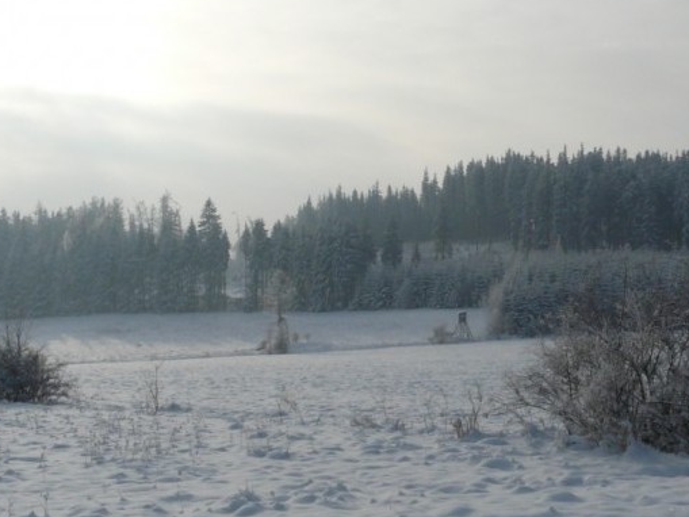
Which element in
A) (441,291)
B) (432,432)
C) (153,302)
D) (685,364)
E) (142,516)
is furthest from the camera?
(153,302)

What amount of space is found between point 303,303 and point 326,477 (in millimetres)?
67181

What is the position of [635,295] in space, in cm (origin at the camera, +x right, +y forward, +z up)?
(421, 1221, -54)

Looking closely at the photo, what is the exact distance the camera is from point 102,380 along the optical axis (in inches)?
1250

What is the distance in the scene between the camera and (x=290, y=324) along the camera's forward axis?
225 feet

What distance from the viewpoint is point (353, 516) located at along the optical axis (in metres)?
8.07

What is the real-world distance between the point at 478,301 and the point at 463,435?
48.9 metres

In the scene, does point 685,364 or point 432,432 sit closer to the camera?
point 685,364

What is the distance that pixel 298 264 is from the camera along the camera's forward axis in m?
77.7

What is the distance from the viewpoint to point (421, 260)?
77.6 metres

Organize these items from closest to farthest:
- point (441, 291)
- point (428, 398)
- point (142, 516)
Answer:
point (142, 516)
point (428, 398)
point (441, 291)

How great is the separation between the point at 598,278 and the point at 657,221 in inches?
1097

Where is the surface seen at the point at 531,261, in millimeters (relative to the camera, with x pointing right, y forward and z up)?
(8068, 36863, -153)

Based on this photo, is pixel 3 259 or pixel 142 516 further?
pixel 3 259

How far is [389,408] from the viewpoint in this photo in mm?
17866

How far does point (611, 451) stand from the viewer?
11293 mm

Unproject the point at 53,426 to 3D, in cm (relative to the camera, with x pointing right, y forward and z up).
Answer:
(-491, 1507, -288)

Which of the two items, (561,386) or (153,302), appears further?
(153,302)

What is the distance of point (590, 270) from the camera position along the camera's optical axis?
1552 centimetres

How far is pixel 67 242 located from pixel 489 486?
3057 inches

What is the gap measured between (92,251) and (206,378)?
52661mm

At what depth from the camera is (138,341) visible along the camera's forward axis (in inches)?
2592

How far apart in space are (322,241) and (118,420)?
6099 cm
